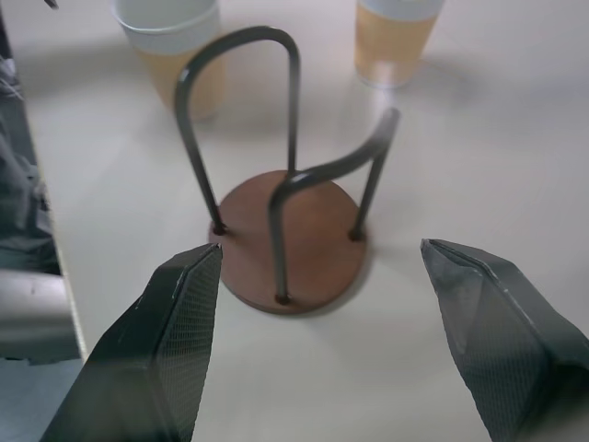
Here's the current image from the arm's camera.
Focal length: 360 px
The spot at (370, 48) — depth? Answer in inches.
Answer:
It's about 12.0 inches away.
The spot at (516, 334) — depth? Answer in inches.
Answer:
It's about 2.5 inches away.
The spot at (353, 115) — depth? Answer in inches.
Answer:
It's about 12.3 inches away.
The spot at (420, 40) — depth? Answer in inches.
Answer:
It's about 11.7 inches away.
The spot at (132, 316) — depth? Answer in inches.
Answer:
It's about 2.5 inches away.
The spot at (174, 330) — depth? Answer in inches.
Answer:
It's about 2.5 inches away.
